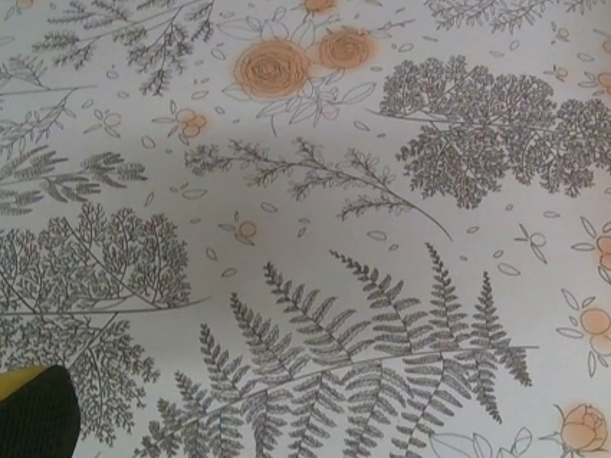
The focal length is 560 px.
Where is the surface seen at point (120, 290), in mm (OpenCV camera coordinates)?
(-81, 27, 251)

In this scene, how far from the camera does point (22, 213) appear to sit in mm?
268

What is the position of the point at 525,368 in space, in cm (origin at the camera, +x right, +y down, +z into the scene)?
(9.0, 5.7, 22.9)

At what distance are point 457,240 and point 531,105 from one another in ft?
0.290

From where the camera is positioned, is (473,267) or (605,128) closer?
(473,267)

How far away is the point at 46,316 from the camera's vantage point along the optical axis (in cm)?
24.8

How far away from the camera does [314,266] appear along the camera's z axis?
0.824ft

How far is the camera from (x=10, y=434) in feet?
0.271

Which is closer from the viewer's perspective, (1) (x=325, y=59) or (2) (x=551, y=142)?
(2) (x=551, y=142)

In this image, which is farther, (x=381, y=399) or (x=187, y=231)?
(x=187, y=231)

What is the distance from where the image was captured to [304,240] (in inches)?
10.09

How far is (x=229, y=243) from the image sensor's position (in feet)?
0.844

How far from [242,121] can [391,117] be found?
0.076 metres

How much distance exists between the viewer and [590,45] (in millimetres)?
294

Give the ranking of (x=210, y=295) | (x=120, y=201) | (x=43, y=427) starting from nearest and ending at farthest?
(x=43, y=427) < (x=210, y=295) < (x=120, y=201)

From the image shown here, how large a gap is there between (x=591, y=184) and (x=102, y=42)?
0.878 feet

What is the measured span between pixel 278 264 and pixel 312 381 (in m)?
0.052

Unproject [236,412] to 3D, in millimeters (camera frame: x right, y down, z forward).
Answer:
(-27, 72, 229)

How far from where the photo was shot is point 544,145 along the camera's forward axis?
270mm

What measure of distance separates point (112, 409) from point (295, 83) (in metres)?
0.175

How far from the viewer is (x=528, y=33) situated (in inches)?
11.77

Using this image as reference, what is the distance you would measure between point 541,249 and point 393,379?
9.0cm

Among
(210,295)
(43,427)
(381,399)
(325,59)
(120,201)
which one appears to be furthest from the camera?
(325,59)
